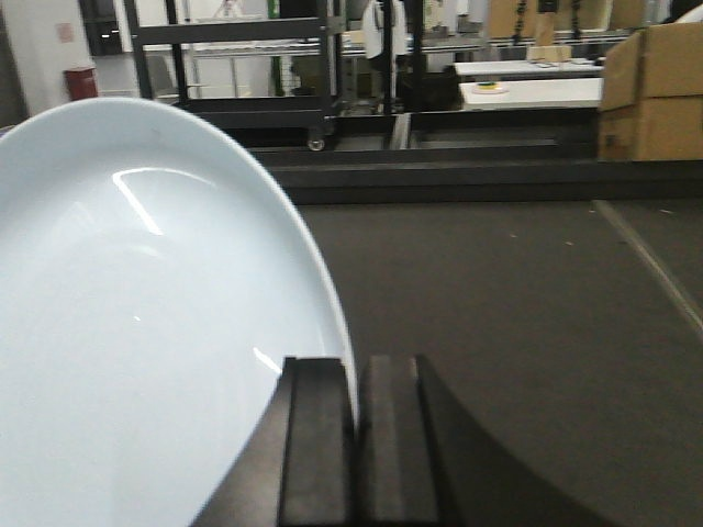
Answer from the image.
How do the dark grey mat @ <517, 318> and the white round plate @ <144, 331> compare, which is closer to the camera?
the white round plate
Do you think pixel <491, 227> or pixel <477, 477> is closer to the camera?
pixel <477, 477>
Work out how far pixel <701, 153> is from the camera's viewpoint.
1.131 m
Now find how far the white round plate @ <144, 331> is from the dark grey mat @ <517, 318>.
0.649 m
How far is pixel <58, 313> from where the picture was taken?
0.175 m
